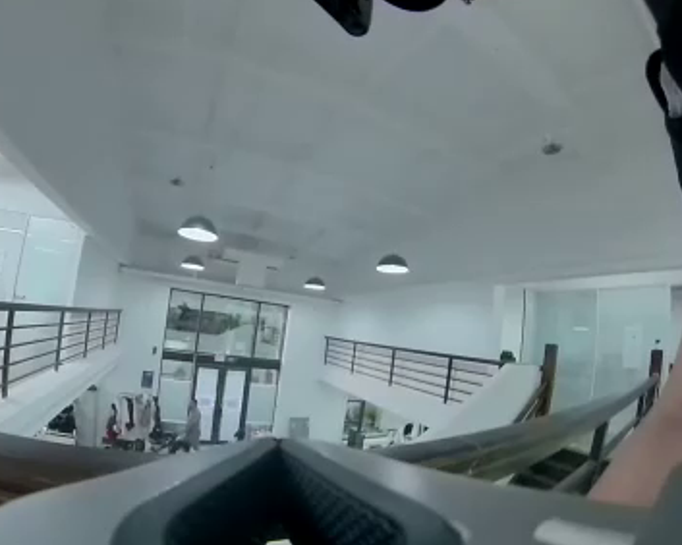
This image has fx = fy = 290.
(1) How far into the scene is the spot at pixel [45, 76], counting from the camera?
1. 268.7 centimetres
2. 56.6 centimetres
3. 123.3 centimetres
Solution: 3
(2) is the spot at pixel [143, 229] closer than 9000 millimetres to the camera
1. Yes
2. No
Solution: 1
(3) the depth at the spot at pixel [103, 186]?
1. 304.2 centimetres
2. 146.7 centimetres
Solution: 1
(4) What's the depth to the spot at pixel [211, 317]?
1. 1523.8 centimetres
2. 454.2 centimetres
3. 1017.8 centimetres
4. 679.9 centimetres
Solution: 4
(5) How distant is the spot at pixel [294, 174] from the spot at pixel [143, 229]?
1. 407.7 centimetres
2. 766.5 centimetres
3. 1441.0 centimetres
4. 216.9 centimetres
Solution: 1
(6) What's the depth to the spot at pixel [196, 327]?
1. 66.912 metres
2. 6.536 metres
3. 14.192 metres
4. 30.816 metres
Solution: 2
